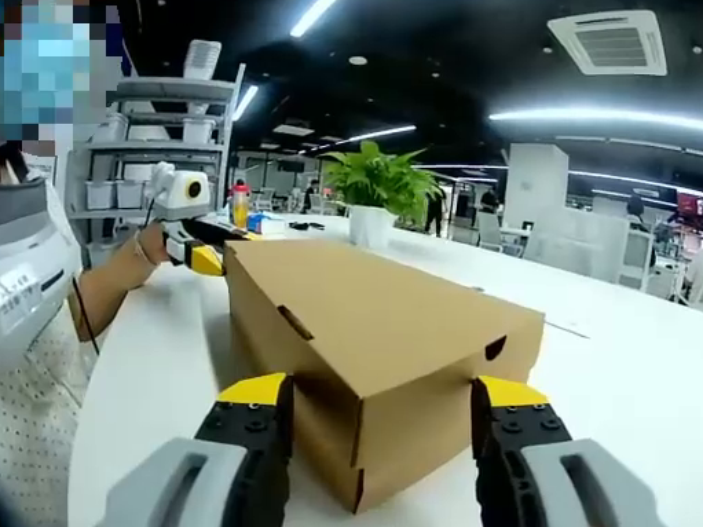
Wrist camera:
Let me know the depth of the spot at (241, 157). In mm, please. 5256 mm.
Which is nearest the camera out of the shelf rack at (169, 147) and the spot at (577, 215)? The spot at (577, 215).
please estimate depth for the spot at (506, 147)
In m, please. 4.402 m.
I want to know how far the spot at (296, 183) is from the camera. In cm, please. 554.3 cm.
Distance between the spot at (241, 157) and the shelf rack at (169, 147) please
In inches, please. 139.4 in.
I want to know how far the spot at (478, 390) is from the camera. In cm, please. 9.8 cm.
